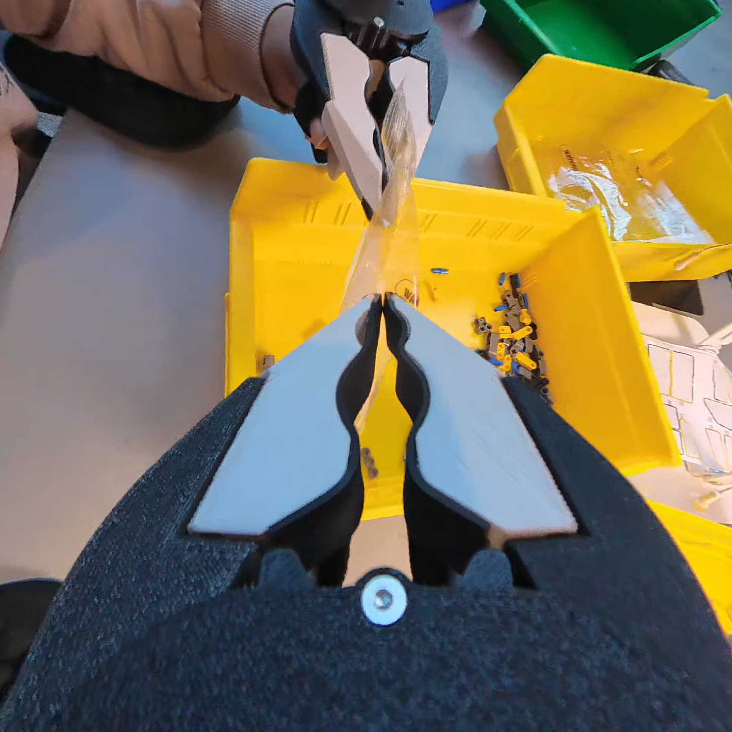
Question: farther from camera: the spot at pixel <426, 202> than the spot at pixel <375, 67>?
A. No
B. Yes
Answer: B

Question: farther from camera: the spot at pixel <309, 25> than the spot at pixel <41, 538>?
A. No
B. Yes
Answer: A

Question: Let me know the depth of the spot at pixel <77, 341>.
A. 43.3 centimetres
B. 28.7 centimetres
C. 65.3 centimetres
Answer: B

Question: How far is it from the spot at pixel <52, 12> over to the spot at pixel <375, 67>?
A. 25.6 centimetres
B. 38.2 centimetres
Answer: A

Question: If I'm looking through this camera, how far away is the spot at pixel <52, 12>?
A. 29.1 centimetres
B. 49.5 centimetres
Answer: A

